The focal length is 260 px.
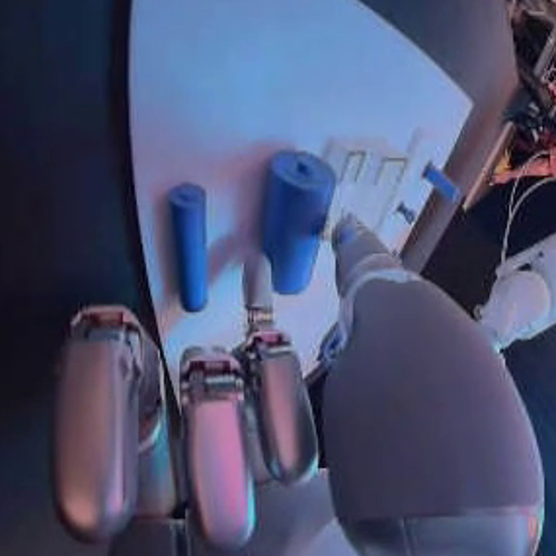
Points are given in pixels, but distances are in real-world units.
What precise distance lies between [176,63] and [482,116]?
473 millimetres

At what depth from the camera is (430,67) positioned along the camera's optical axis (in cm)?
16.8

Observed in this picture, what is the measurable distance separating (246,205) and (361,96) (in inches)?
3.55

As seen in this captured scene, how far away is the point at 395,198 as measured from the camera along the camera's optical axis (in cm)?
24.4

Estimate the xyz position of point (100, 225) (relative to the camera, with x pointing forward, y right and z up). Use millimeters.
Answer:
(92, -70, 18)

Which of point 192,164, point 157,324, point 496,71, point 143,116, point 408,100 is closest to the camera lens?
point 143,116

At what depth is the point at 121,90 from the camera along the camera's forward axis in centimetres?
7.4

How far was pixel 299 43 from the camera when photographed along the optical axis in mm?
103

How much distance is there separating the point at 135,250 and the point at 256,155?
6.6 cm

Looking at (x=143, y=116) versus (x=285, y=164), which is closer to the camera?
(x=143, y=116)

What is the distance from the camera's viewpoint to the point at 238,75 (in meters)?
0.096

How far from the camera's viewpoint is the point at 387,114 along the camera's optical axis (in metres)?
0.171

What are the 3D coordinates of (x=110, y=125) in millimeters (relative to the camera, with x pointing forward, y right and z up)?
(78, -58, 43)

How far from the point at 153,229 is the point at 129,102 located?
0.145 ft

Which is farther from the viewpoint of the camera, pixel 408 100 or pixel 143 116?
pixel 408 100

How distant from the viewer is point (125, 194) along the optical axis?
95 millimetres

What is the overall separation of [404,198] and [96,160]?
27.8cm

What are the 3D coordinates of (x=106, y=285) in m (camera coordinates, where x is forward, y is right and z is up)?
(0.106, -0.078, -0.001)

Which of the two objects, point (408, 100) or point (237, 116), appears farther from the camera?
point (408, 100)

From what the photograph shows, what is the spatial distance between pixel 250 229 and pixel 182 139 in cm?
6.2

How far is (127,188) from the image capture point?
0.310 feet

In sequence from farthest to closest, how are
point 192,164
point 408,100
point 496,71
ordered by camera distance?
point 496,71, point 408,100, point 192,164

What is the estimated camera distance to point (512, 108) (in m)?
0.417
